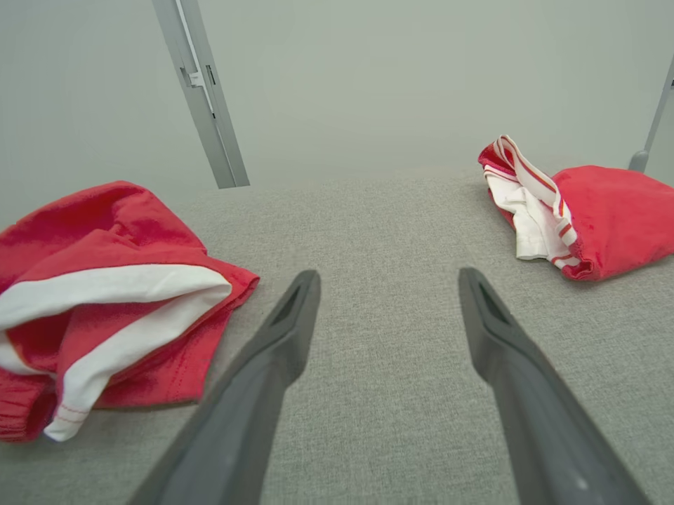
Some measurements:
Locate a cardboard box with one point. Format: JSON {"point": null}
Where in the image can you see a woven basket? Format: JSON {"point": null}
please estimate depth for the garment seen at (87, 295)
(in m) Format: JSON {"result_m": 0.195}
